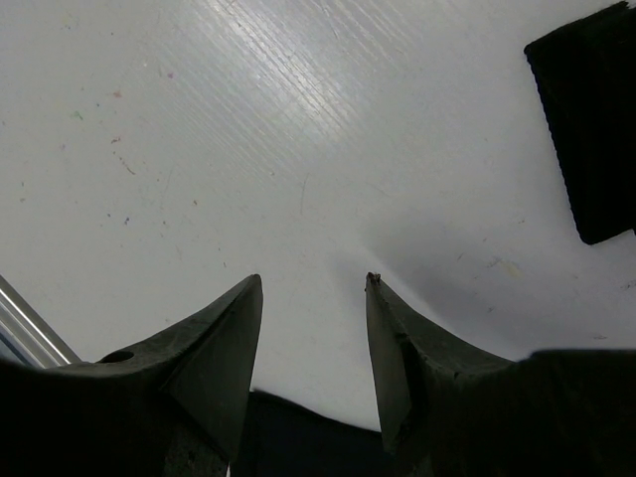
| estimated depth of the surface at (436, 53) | 14 centimetres |
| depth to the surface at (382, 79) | 16 centimetres |
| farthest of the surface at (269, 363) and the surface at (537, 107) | the surface at (269, 363) |
